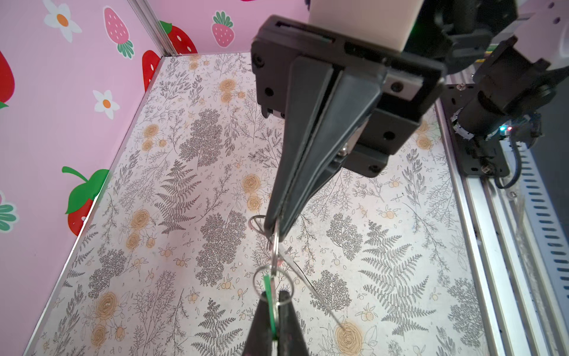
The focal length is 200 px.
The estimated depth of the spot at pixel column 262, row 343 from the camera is 6.4 centimeters.
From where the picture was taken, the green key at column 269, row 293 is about 8.3 centimeters away.
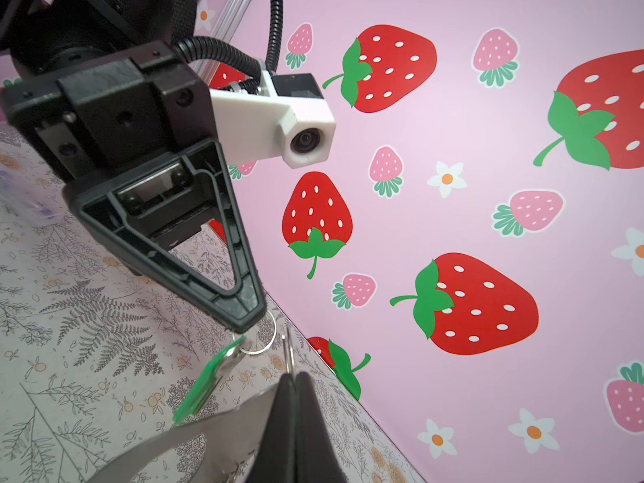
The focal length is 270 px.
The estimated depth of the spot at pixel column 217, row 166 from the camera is 12.7 centimeters.
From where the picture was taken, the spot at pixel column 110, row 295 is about 34.1 centimeters away.
